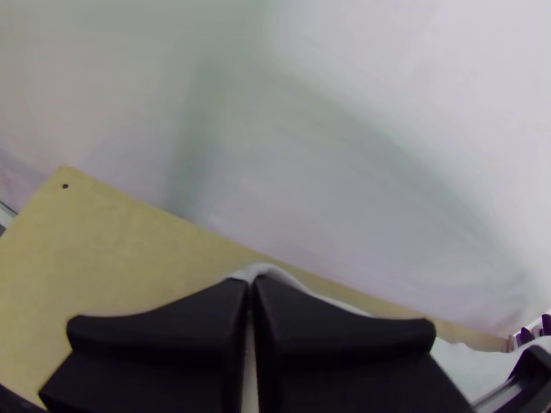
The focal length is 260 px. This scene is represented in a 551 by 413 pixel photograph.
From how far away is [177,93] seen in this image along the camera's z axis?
0.25 meters

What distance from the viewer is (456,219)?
33.2 cm

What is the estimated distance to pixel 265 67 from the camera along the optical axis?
23.1 centimetres

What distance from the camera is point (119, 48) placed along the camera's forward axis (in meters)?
0.21

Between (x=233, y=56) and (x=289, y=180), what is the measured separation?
0.16 meters

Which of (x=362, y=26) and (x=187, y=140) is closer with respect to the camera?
(x=362, y=26)

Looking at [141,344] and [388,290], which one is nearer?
[141,344]

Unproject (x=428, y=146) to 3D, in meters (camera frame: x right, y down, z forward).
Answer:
(0.182, -0.071, 0.270)

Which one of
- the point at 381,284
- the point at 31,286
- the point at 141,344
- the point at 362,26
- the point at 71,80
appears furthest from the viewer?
the point at 381,284

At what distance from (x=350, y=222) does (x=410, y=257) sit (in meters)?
0.14

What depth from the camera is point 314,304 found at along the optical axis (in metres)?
0.06

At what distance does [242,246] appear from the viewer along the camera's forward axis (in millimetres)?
269

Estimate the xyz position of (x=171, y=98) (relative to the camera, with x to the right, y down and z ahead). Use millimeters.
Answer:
(-111, -119, 254)

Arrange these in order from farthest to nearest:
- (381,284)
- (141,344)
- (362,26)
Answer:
(381,284) → (362,26) → (141,344)

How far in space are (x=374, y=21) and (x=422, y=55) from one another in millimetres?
60

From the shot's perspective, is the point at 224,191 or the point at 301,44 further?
the point at 224,191

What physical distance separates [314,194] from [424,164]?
148 millimetres

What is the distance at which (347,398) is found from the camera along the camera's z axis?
0.03 metres

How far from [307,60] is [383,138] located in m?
0.12

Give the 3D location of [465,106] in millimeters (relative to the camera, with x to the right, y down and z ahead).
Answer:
(219, -112, 226)

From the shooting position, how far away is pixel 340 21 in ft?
0.63

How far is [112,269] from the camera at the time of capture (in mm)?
188

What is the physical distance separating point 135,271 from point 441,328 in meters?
0.44
